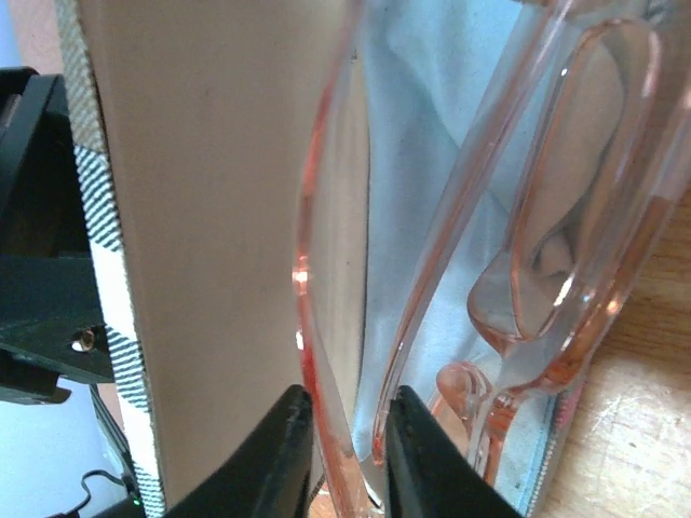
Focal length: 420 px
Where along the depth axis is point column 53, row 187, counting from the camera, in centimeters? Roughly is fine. 12cm
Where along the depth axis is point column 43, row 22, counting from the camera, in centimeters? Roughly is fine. 40cm
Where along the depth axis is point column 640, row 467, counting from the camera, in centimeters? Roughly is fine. 9cm
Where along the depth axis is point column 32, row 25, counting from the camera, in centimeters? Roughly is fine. 43cm
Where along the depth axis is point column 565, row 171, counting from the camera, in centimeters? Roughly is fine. 8cm
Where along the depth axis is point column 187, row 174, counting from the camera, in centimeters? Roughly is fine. 8cm
